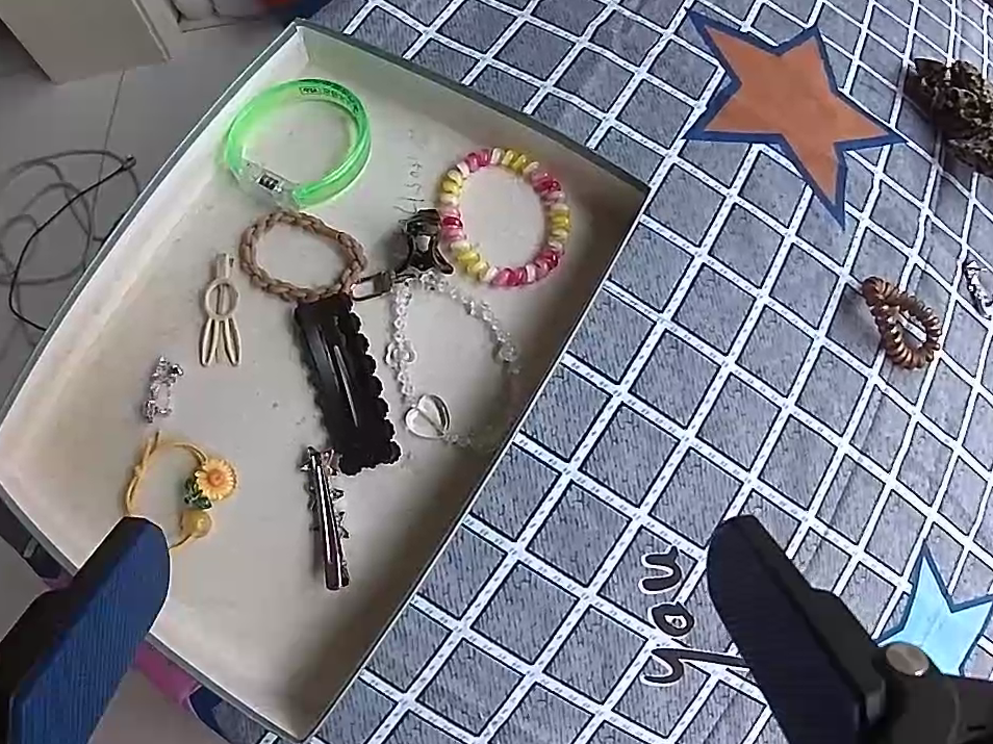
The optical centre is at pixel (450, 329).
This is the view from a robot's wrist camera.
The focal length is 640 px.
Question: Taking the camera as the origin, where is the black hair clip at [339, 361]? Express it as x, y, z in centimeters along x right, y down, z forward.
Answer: [-4.3, 0.9, 28.8]

